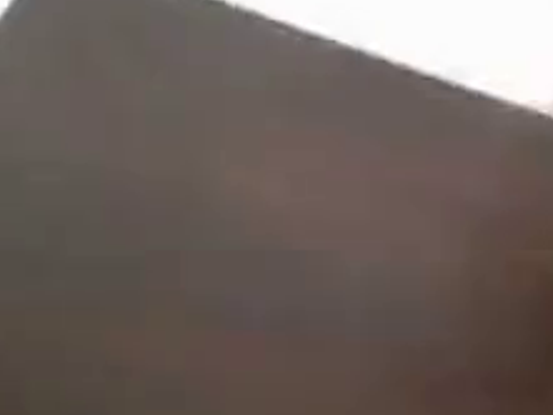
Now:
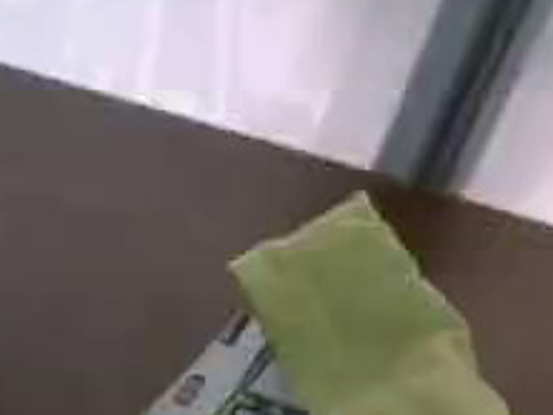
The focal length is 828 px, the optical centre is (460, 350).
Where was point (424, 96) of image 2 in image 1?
out of view
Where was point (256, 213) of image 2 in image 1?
out of view
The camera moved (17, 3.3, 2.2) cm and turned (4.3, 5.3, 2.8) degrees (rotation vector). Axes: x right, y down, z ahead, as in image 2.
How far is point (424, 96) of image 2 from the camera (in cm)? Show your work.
Match in image 1: out of view, so can't triangulate
Depth ≈ 77.0 cm
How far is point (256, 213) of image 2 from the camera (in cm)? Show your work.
Match in image 1: out of view, so can't triangulate
Depth ≈ 52.1 cm
